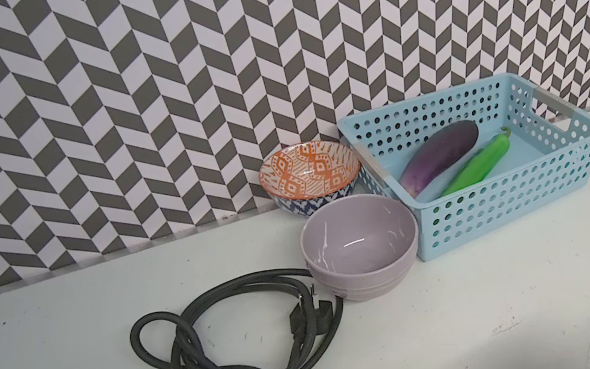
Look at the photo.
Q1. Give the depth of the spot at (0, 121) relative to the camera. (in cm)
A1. About 48.0 cm from the camera.

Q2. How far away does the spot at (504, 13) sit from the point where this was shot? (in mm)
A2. It's about 532 mm away.

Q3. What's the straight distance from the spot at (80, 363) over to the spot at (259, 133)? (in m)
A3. I'd say 0.276 m.

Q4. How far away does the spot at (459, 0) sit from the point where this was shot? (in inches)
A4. Approximately 20.2 in.

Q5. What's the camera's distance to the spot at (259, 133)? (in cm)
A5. 53.8 cm, roughly.

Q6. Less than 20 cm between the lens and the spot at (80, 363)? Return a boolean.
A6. false

